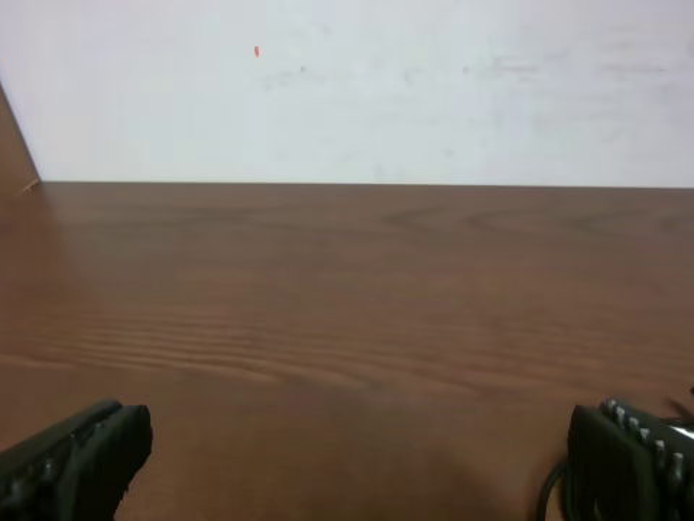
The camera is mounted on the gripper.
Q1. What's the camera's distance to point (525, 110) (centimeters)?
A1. Approximately 54.1 cm

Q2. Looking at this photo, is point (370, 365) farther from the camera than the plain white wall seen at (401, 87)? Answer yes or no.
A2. No

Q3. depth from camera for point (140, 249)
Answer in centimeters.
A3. Approximately 50.1 cm

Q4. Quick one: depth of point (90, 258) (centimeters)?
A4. Approximately 49.2 cm

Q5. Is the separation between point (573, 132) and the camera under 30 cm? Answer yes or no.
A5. No

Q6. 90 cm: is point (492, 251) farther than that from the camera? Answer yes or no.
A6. No

